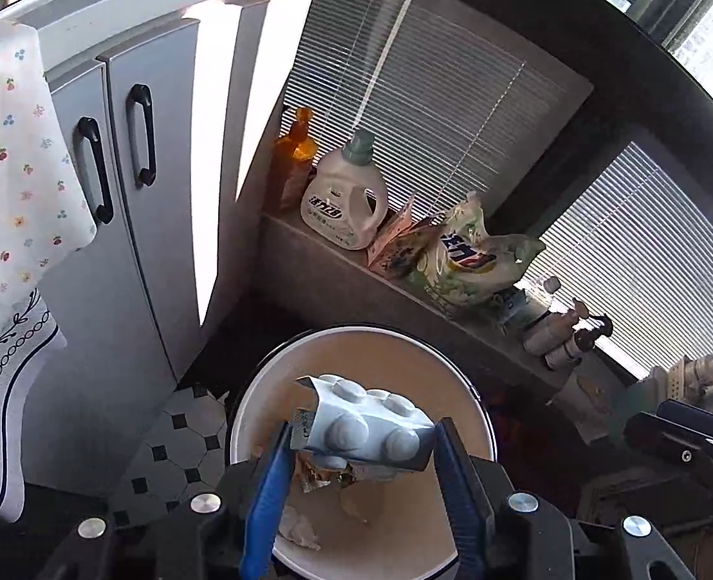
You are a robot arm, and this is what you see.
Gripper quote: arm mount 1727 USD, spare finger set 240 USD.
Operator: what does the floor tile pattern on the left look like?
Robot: It has light tiles with small dark diamond-shaped insets between them.
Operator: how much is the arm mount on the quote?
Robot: 1727 USD
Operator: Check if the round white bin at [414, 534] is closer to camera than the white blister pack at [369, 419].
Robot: no
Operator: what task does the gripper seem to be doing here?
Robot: throwing away trash
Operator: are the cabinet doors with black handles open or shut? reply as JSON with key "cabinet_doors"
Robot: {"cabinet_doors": "shut"}
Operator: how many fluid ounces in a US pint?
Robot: A US pint is 16 US fluid ounces.
